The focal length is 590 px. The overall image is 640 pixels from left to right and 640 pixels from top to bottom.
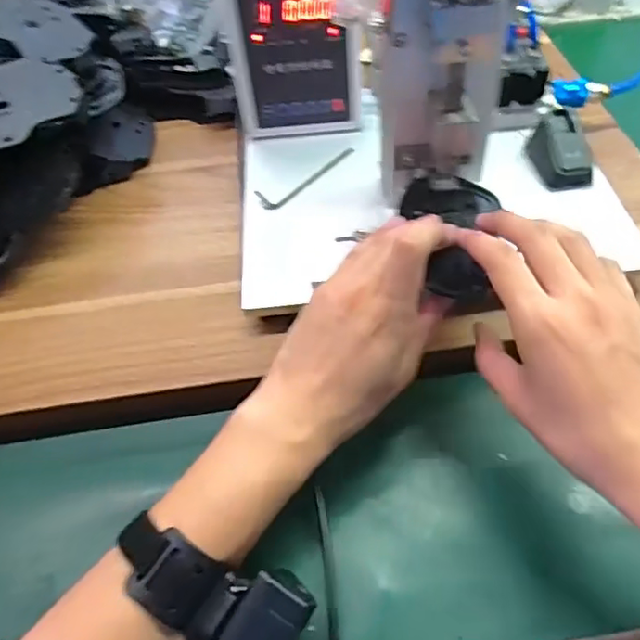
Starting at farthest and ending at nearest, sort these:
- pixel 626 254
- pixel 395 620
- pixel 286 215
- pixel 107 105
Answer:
pixel 107 105 → pixel 286 215 → pixel 626 254 → pixel 395 620

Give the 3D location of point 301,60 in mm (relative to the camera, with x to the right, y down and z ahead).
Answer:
(-15, -222, 491)

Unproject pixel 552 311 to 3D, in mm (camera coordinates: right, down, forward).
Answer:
(116, -5, 286)

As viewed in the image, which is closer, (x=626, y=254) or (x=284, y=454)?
(x=284, y=454)

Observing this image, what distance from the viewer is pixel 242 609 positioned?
0.305 m

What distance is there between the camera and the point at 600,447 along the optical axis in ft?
0.903

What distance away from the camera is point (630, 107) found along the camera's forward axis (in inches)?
45.21

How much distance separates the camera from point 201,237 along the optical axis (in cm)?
51.5

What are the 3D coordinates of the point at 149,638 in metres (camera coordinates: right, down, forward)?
(-0.082, 0.154, 0.296)

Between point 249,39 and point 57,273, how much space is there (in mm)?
252

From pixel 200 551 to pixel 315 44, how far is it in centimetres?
39.6

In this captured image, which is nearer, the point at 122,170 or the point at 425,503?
the point at 425,503

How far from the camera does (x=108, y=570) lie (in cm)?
30.7

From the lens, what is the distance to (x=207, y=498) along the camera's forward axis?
0.316m

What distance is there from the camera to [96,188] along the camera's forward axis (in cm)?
54.4

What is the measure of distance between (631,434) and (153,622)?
9.74 inches

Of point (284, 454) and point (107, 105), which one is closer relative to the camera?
point (284, 454)

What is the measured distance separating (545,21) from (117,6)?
0.563 m

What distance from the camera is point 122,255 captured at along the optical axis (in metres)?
0.514

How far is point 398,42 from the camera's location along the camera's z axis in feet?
1.155

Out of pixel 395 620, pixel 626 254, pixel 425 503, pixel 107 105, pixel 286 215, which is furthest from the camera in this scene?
pixel 107 105

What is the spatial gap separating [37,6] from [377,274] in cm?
45.5

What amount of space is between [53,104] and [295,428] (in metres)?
0.346
